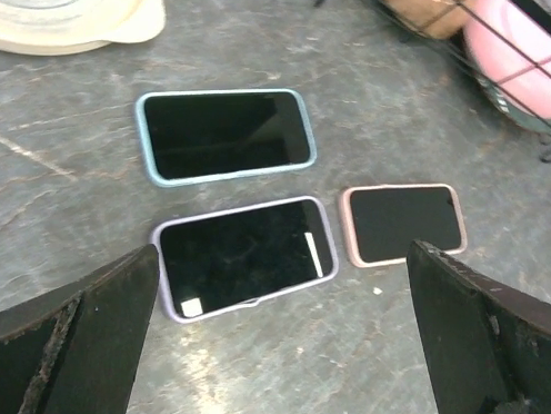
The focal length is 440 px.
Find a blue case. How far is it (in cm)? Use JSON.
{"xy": [156, 177], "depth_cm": 32.7}
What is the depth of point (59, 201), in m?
0.30
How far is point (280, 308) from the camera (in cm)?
35.9
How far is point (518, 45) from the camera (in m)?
0.52
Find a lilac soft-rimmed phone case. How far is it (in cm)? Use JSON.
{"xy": [166, 294], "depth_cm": 31.0}
